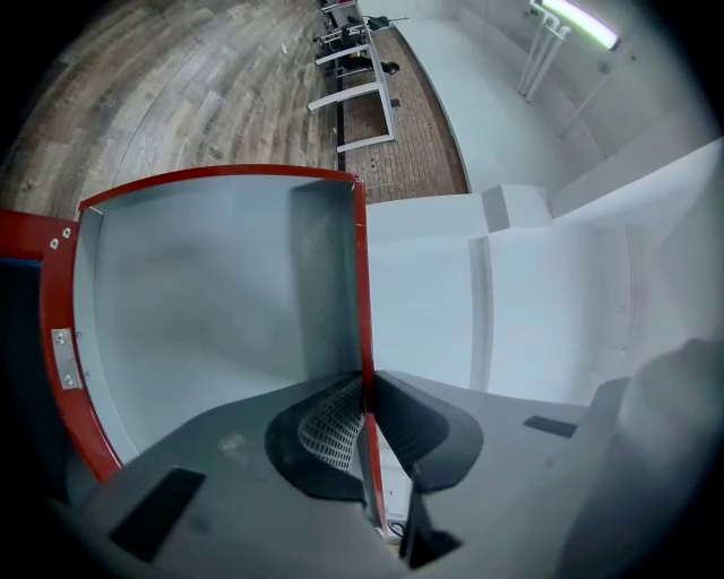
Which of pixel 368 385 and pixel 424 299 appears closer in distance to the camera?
pixel 368 385

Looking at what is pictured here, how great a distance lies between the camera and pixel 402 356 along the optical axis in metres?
1.70

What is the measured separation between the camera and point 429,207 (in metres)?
1.44

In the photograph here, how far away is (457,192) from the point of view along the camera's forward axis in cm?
152.5

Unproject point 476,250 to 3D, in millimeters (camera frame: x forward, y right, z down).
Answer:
(1498, 1107, -360)

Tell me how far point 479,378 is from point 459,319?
2.326 ft

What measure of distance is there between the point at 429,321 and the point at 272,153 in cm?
187.0

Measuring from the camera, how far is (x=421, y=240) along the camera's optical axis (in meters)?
1.49

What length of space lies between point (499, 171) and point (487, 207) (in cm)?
54.5

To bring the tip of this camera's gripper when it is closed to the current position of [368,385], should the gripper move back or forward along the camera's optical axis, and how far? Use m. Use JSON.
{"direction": "back", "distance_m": 0.025}

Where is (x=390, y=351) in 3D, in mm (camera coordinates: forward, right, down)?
(1729, 275, 680)

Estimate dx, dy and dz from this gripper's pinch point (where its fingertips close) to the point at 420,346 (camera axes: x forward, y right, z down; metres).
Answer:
(1.545, 0.560, 0.561)

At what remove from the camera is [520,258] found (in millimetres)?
1274

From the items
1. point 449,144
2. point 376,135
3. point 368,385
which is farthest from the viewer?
point 376,135

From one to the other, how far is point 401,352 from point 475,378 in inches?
34.36

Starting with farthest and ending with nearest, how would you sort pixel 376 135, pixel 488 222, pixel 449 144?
pixel 376 135, pixel 449 144, pixel 488 222

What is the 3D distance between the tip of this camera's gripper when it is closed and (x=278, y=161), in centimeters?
127.0

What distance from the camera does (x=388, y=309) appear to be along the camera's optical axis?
5.670ft

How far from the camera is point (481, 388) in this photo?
1485mm

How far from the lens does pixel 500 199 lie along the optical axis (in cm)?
116.0

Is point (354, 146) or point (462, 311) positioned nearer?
point (462, 311)

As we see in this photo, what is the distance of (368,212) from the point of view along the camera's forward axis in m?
1.58

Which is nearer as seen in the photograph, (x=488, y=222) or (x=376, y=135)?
(x=488, y=222)

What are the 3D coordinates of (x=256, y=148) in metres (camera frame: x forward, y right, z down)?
(0.686, -0.591, -0.755)

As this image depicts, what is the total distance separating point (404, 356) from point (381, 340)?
29.2 centimetres

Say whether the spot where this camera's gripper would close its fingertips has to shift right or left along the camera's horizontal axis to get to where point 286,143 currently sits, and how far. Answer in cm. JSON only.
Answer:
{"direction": "left", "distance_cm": 55.1}

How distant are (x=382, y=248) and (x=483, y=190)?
1.19 metres
